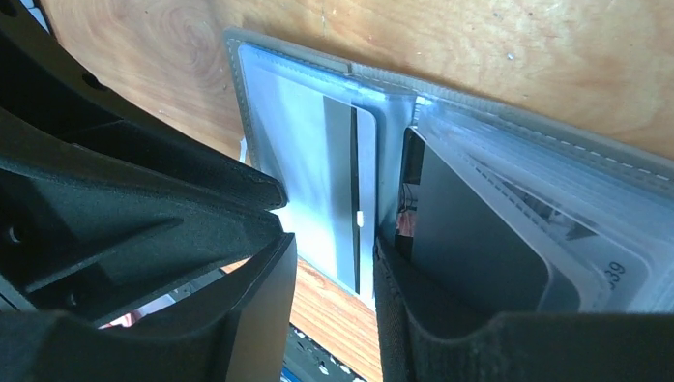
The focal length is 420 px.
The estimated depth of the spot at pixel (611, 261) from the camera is 74mm.
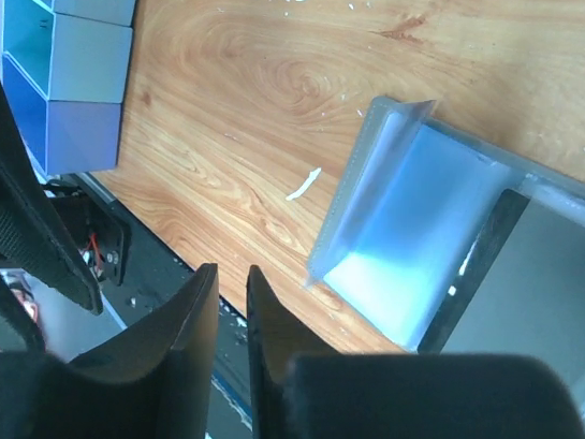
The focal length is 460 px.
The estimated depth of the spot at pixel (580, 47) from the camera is 172mm.
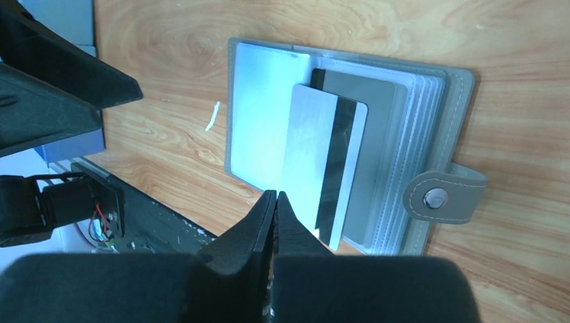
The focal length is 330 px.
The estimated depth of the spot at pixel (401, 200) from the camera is 156mm.
